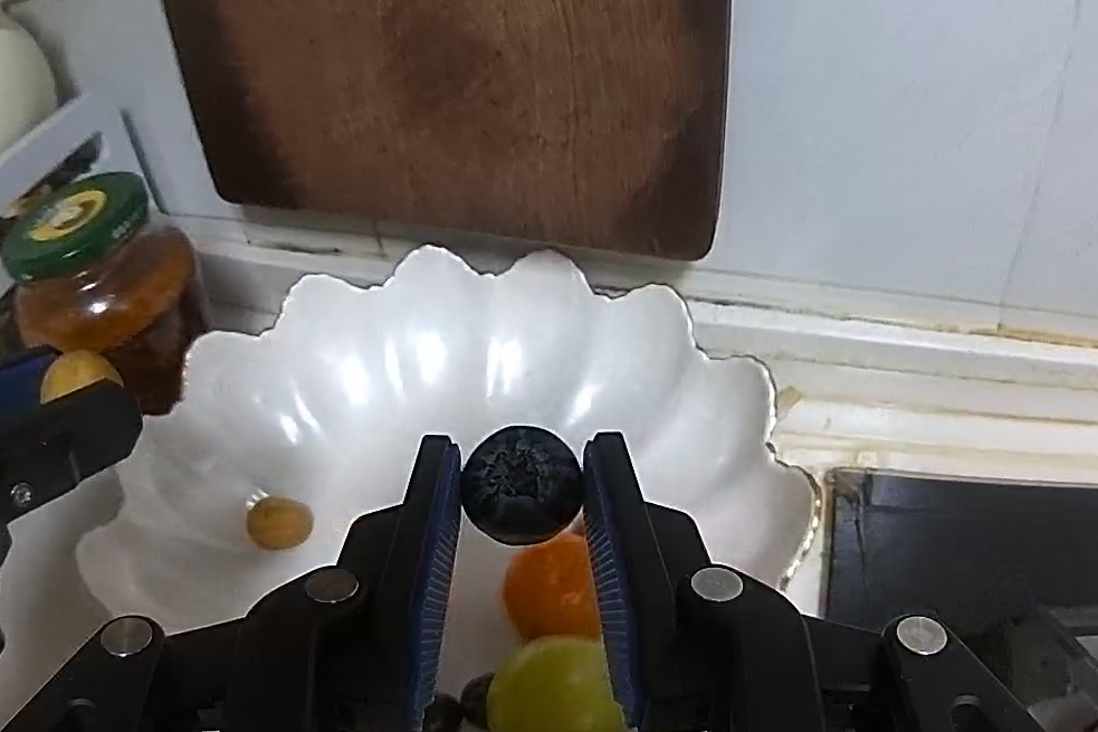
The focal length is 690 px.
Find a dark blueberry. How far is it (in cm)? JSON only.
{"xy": [519, 481], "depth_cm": 11.4}
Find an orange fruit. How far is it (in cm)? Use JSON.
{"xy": [551, 585], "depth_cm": 22.8}
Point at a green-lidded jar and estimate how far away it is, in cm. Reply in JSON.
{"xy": [110, 272], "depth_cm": 27.1}
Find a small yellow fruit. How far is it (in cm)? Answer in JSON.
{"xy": [279, 523], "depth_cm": 27.3}
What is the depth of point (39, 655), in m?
0.24
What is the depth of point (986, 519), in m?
0.25
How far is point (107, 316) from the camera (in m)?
0.27
